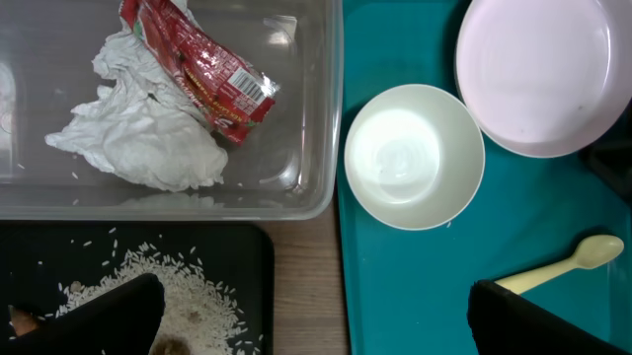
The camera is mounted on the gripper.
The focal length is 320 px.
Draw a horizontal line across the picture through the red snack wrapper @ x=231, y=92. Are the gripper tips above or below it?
below
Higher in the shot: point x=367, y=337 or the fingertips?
the fingertips
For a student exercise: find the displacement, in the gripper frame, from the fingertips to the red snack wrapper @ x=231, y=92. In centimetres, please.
7.0 to the left, 2.1 up, 19.5 forward
